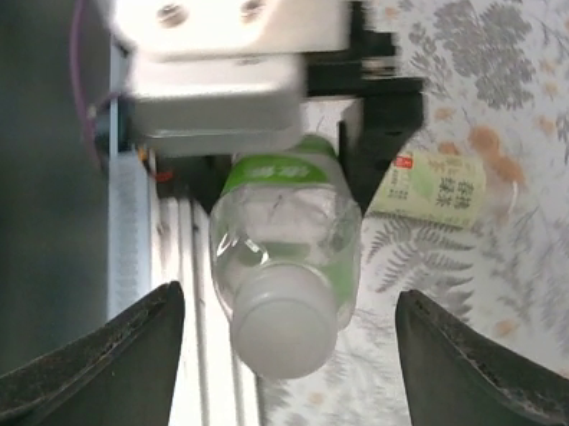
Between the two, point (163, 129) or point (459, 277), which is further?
point (459, 277)

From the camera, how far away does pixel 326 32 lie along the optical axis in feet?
0.423

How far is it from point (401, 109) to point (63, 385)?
0.470 ft

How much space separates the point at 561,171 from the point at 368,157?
41.0 cm

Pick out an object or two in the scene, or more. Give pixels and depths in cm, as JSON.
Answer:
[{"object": "green-labelled bottle", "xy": [280, 258], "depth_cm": 18.8}]

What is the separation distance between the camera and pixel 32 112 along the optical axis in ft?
2.044

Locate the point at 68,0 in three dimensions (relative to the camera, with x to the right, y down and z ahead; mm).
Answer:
(-260, -256, 688)

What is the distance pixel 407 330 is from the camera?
13.6 centimetres

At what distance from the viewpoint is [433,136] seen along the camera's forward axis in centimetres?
57.8

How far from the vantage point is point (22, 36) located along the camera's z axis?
2.195ft

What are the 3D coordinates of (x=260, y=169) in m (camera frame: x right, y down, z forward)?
(-0.010, -0.017, 0.231)

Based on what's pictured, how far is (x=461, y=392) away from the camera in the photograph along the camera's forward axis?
9.0 centimetres

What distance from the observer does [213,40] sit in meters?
0.132

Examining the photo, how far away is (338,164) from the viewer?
0.827 feet

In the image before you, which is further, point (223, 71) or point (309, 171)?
point (309, 171)

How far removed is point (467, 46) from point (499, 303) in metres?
0.291

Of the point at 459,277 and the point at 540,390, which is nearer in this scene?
the point at 540,390

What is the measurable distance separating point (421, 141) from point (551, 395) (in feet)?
1.704
